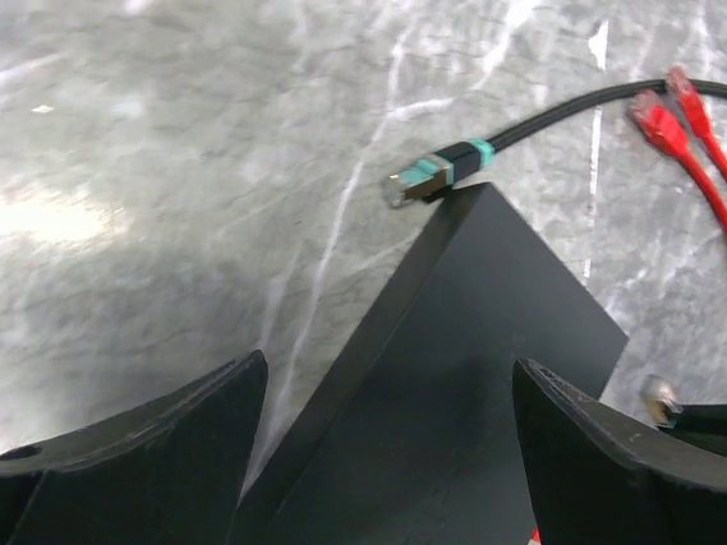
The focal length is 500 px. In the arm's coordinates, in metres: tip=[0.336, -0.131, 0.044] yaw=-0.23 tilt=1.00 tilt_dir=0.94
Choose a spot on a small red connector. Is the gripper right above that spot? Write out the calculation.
Small red connector: pixel (657, 121)
Going straight down, the gripper lands at: (380, 367)
Error right in the image ≈ 0.156 m
Error up in the image ≈ 0.111 m
Image right, in the arm's axes = (cos(yaw), sin(yaw)) = (cos(-0.23), sin(-0.23)) = (0.974, -0.228)
Image up, in the arm's axes = (-sin(yaw), cos(yaw)) = (0.228, 0.974)
Move = error right × image right + error up × image up = 0.156 × (0.974, -0.228) + 0.111 × (0.228, 0.974) = (0.177, 0.073) m
Target = tip + move = (0.336, -0.131) + (0.177, 0.073) = (0.513, -0.058) m
Distance to move = √(0.177² + 0.073²) = 0.191 m
Lined up (within 0.02 m)? 0.191 ≥ 0.02, so no
